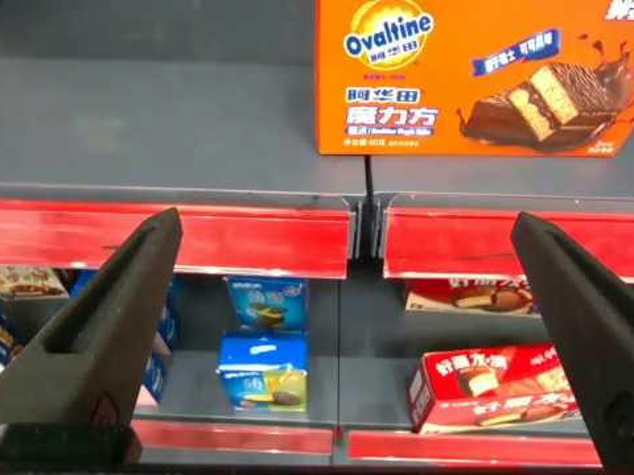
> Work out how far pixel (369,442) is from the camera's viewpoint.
53.8cm
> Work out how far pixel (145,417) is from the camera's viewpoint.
54.4cm
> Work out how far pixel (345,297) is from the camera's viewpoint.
64.3cm
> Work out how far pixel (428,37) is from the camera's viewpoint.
19.8cm
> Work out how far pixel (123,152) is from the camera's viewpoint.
26.2cm
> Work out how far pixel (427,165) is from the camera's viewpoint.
24.4cm
